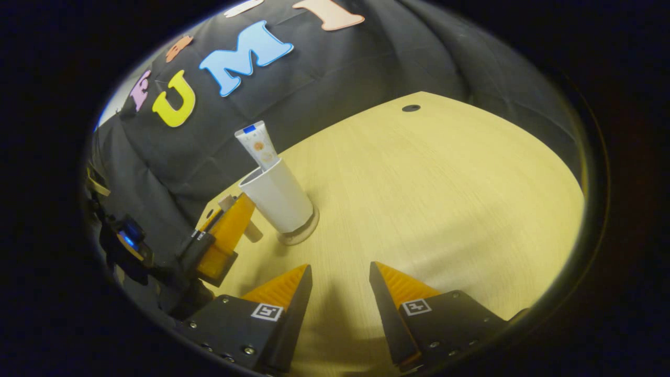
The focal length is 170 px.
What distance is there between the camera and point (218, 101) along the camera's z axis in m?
0.440

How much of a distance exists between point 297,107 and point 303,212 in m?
0.482

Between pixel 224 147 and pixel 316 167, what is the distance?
0.500 m

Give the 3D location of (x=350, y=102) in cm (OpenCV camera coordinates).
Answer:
(5.5, -37.4, 52.8)

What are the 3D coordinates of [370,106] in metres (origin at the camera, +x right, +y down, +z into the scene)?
(0.129, -0.367, 0.544)

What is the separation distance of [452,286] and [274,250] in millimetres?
276

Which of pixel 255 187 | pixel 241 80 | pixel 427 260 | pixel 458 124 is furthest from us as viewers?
pixel 241 80

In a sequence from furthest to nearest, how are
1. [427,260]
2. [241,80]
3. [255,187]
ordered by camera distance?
[241,80]
[255,187]
[427,260]

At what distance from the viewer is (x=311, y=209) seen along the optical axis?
266mm

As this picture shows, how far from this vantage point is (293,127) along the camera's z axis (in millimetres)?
575

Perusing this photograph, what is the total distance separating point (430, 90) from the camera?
0.485 meters

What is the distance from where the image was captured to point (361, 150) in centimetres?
35.4

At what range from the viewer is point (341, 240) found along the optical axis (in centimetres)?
22.2

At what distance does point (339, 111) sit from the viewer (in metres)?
0.552

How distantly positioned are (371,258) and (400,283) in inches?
3.23

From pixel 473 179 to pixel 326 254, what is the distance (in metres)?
0.239

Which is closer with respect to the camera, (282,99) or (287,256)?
(287,256)

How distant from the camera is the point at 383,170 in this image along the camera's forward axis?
0.909 ft

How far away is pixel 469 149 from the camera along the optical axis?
0.674 feet

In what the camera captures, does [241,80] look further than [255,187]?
Yes

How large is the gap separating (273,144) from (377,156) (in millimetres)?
469

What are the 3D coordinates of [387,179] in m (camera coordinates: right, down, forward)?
(0.082, -0.024, 0.260)

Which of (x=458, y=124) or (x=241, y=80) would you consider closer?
(x=458, y=124)
